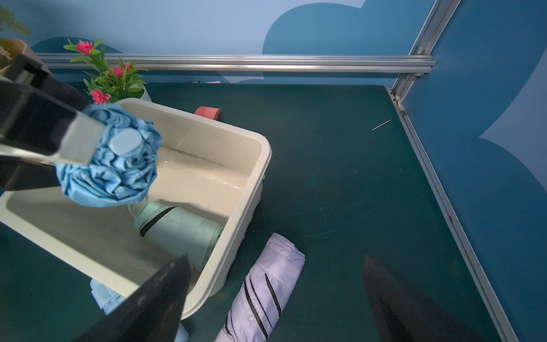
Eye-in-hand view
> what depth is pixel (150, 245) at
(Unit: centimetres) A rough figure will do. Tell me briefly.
The estimated depth of pixel (150, 245) from the camera is 33 cm.
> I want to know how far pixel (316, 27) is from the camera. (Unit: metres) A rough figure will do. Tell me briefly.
The z-distance from the camera to pixel (316, 27) is 0.49 m.
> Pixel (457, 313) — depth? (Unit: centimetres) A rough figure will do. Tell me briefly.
The camera is separated from pixel (457, 313) by 28 cm.
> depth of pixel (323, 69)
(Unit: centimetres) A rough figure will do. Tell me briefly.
Measured from the camera, pixel (323, 69) is 52 cm away.
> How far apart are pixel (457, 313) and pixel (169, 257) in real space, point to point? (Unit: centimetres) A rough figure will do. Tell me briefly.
Taking depth into account, pixel (457, 313) and pixel (169, 257) are 45 cm apart.
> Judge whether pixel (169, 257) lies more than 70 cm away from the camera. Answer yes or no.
no
